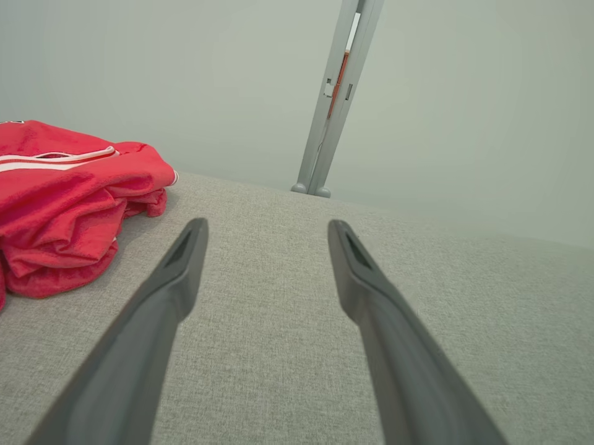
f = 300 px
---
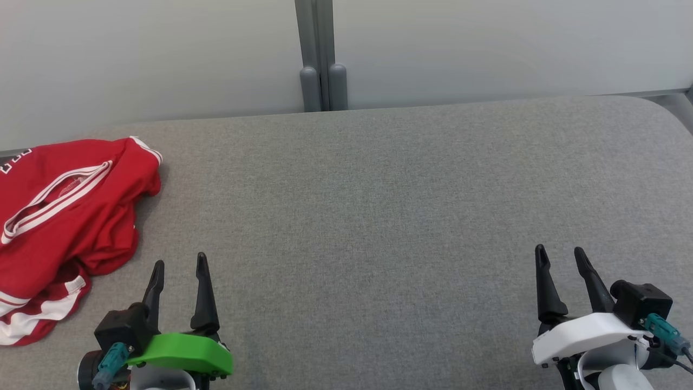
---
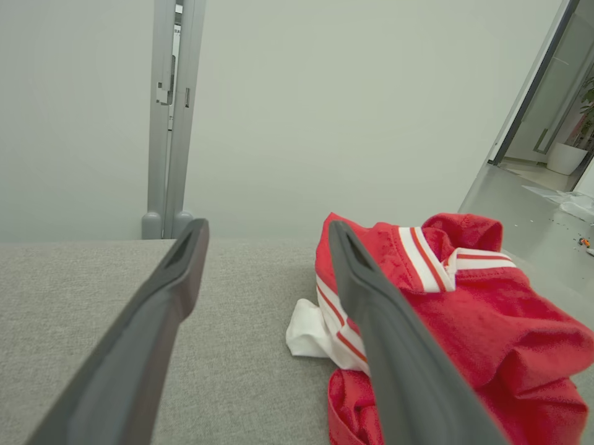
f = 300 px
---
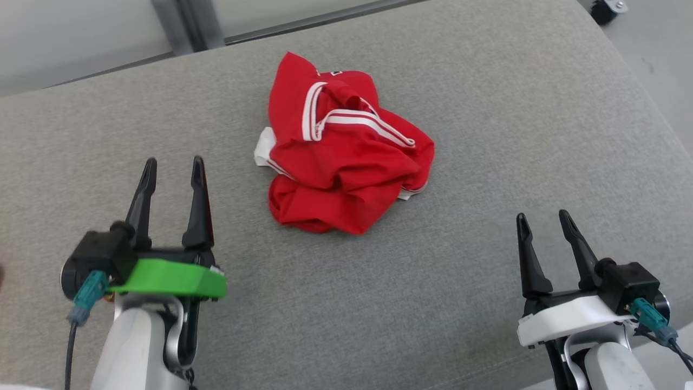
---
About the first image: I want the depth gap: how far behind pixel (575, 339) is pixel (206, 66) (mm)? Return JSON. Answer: {"answer_mm": 306}
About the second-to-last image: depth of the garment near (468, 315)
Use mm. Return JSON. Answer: {"answer_mm": 189}
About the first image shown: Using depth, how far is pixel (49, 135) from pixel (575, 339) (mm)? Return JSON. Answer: {"answer_mm": 586}
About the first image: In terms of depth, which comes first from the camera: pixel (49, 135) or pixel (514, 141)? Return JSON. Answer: {"answer": "pixel (49, 135)"}
